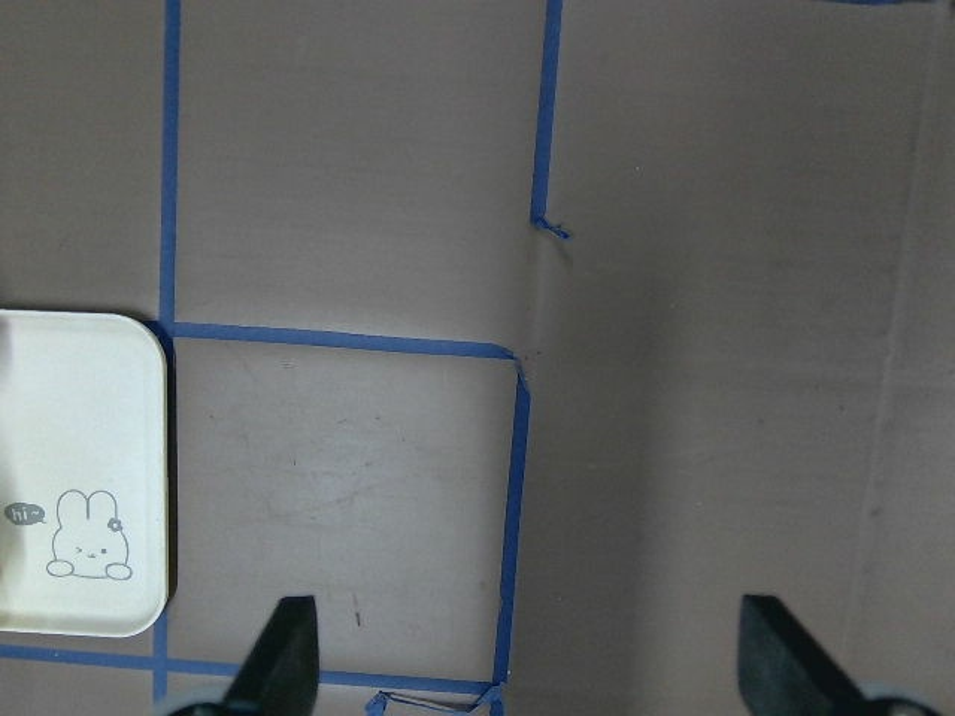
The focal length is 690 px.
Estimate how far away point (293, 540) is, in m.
0.479
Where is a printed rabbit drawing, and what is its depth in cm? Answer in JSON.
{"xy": [91, 548], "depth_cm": 47.9}
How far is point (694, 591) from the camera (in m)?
0.480
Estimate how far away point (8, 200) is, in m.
0.453
